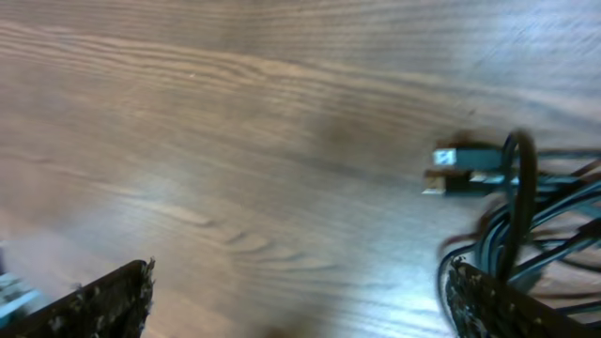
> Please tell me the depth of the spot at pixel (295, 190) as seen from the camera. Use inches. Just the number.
10.2
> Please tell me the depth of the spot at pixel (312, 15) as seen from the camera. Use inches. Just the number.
8.5
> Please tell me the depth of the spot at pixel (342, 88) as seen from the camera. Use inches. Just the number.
8.7
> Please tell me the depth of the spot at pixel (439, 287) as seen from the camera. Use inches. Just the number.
9.2
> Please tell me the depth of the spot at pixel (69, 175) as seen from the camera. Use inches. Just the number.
15.4
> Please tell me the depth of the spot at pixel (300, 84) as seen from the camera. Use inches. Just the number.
9.2
